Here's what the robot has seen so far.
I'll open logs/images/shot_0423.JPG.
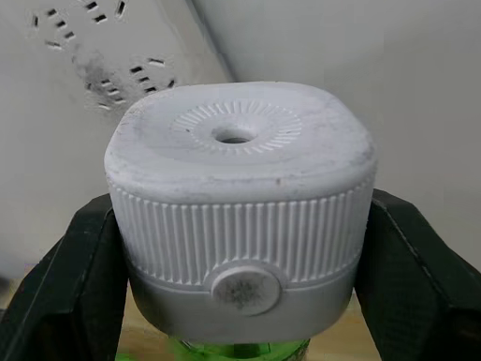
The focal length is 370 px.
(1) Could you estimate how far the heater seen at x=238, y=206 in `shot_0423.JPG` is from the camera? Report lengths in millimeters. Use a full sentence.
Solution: The estimated depth of the heater seen at x=238, y=206 in `shot_0423.JPG` from the camera is 62 mm.
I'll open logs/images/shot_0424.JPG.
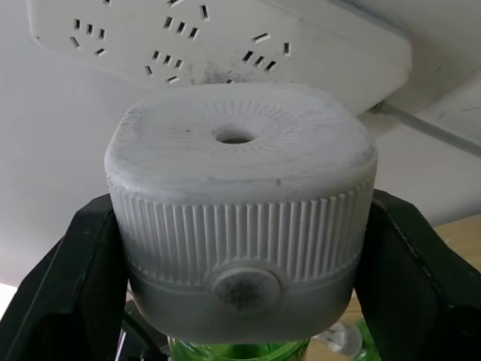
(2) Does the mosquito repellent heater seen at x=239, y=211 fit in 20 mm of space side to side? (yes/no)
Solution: no
